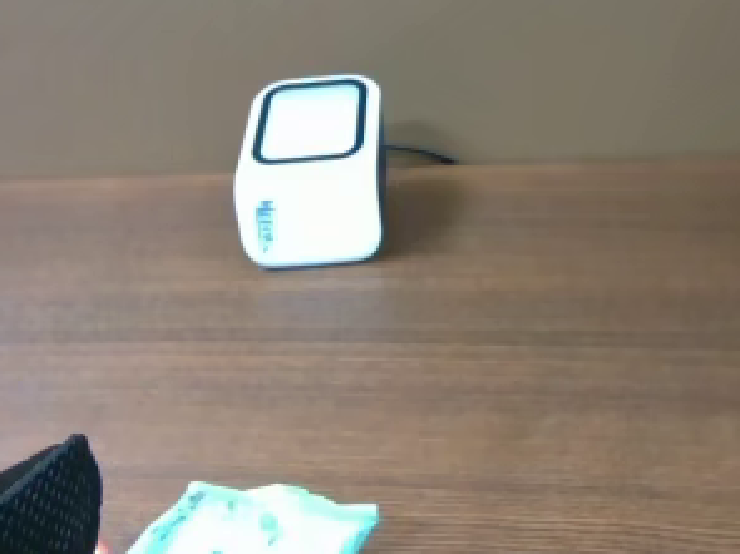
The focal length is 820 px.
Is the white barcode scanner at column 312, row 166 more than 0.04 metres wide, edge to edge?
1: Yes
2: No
1
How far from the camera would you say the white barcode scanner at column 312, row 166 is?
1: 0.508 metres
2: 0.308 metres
1
